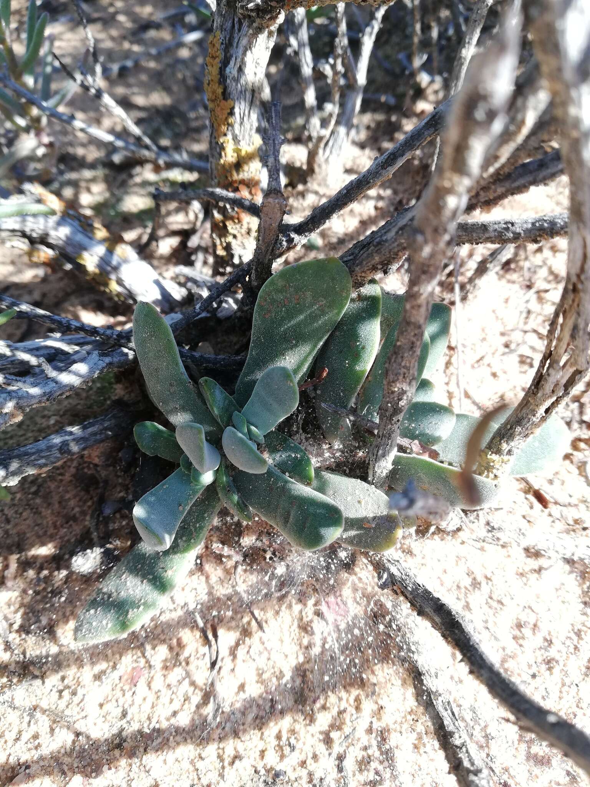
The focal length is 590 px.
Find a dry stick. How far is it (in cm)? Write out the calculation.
Pixel: (269, 202)
Opposite edges: (255, 295), (279, 102)
Apparent span = √((279 - 255)² + (295 - 102)²) = 194 px
Physical span ≈ 9.2 cm
Distance = focal length · physical span / apparent span = 590 · 9.2 / 194 = 28.0 cm
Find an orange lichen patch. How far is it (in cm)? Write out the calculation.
Pixel: (216, 88)
Opposite edges: (213, 33), (220, 141)
Apparent span = √((220 - 213)² + (141 - 33)²) = 108 px
Physical span ≈ 6.3 cm
Distance = focal length · physical span / apparent span = 590 · 6.3 / 108 = 34.4 cm
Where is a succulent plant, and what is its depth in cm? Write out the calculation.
Pixel: (276, 462)
Opposite edges: (75, 627), (445, 344)
Apparent span = √((445 - 75)² + (627 - 344)²) = 466 px
Physical span ≈ 22.4 cm
Distance = focal length · physical span / apparent span = 590 · 22.4 / 466 = 28.4 cm
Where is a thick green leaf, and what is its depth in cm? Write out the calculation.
Pixel: (348, 359)
Opposite edges: (326, 437), (370, 281)
Apparent span = √((370 - 326)² + (437 - 281)²) = 162 px
Physical span ≈ 8.2 cm
Distance = focal length · physical span / apparent span = 590 · 8.2 / 162 = 29.9 cm
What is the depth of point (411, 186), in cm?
46.3
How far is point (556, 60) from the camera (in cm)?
13.9
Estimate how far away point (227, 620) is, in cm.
31.2
